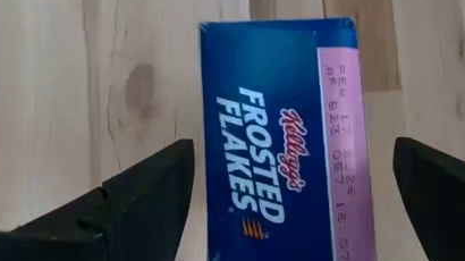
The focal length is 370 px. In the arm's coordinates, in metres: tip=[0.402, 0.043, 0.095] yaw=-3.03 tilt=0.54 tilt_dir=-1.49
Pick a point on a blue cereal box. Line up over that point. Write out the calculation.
Blue cereal box: at (287, 170)
Going straight down, the gripper lands at: (299, 153)
Offset right in the picture ≈ -0.006 m
Offset up in the picture ≈ -0.004 m
Picture right, in the arm's axes = (cos(yaw), sin(yaw)) = (cos(-3.03), sin(-3.03)) = (-0.994, -0.111)
Picture up, in the arm's axes = (-sin(yaw), cos(yaw)) = (0.111, -0.994)
Move = offset right × picture right + offset up × picture up = -0.006 × (-0.994, -0.111) + (-0.004) × (0.111, -0.994) = (0.006, 0.005) m
Target = tip + move = (0.402, 0.043) + (0.006, 0.005) = (0.408, 0.048) m
Distance to move = √(0.006² + 0.005²) = 0.008 m
Lined up already (within 0.02 m)? 0.008 < 0.02, so yes
